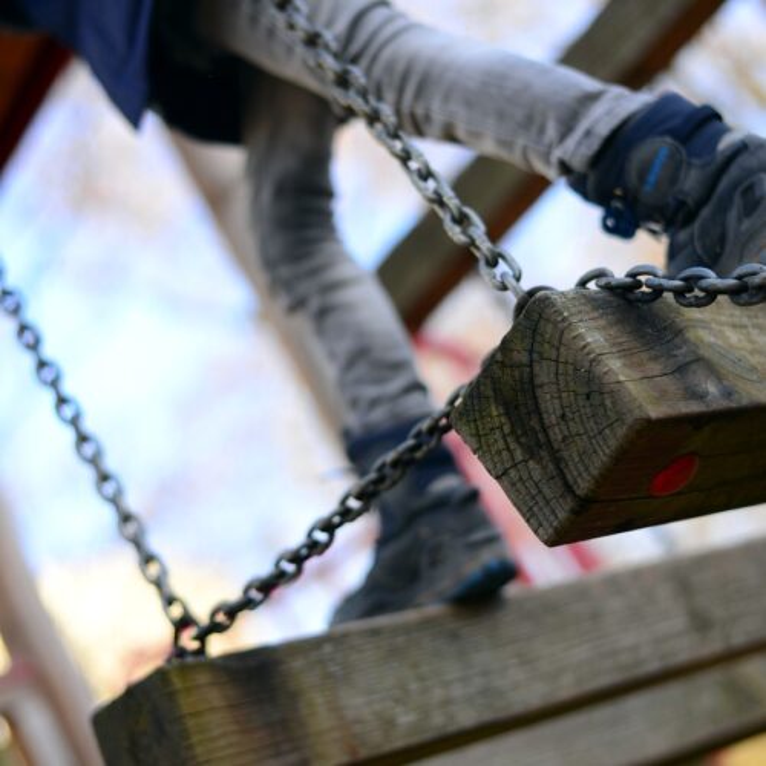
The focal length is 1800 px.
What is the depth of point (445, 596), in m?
1.62
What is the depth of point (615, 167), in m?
1.43
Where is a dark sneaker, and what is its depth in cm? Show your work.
Position in the image: (426, 536)
Opposite edges: (402, 423), (438, 602)
Apparent span = √((438 − 402)² + (602 − 423)²) = 183 px
True span ≈ 17.0 cm
Distance from the camera = focal length × true span / apparent span = 1800 × 17.0 / 183 = 167.2 cm
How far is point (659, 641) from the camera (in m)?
1.76
